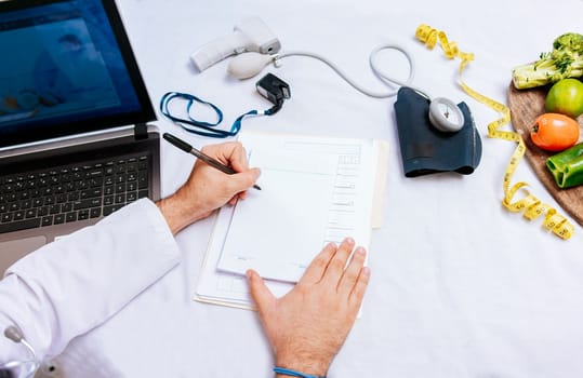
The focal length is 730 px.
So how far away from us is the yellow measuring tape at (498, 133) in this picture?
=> 1017 millimetres
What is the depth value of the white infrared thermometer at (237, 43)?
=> 1134 millimetres
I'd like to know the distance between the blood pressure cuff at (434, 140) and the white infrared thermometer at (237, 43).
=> 348 millimetres
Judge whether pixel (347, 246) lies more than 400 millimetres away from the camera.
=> yep
